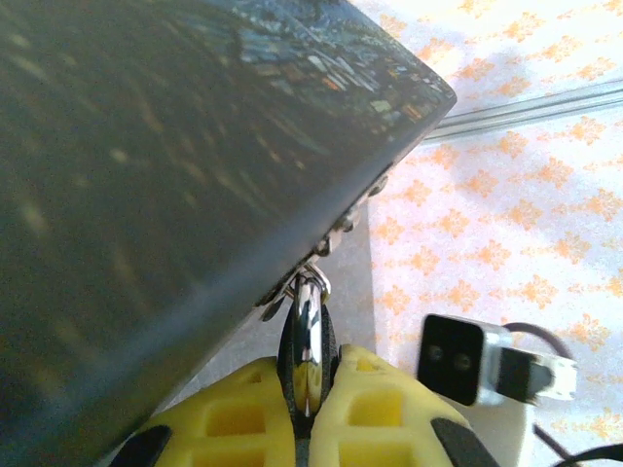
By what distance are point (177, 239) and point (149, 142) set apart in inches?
0.73

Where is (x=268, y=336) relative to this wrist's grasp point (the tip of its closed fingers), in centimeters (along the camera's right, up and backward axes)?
(-3.3, -5.0, -22.4)

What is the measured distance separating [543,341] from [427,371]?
550 mm

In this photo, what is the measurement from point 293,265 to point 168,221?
0.082ft

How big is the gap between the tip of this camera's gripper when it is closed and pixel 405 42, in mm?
606

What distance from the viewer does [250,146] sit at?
0.075 m

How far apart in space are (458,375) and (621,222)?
2.108 ft

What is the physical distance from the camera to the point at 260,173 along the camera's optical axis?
0.240ft

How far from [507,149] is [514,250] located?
20.0cm

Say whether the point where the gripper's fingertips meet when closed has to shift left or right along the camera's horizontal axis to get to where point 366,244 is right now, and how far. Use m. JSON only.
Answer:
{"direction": "right", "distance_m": 0.109}

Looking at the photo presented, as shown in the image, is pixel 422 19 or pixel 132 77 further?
pixel 422 19

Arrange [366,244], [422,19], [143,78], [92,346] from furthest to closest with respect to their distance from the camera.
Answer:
[366,244] → [422,19] → [143,78] → [92,346]

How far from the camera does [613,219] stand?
0.646 metres

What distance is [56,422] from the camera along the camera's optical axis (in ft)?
0.154

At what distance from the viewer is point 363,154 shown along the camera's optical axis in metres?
0.088

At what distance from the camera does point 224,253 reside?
0.063 metres

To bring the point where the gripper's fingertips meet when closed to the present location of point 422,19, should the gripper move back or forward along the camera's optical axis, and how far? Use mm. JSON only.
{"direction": "forward", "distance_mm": 446}

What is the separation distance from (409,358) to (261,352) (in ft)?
1.580

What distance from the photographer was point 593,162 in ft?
2.223

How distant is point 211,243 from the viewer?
6.3cm

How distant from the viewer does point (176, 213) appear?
0.206ft

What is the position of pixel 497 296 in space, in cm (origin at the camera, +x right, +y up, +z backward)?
(34.2, -11.1, -68.2)

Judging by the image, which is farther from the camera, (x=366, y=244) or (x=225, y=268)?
(x=366, y=244)

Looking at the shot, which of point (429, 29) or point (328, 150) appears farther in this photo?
point (429, 29)

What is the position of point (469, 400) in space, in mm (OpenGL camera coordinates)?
(81, -82, -188)

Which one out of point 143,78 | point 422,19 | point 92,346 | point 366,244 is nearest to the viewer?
point 92,346

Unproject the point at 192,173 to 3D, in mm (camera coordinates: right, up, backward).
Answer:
(-20, 11, -67)
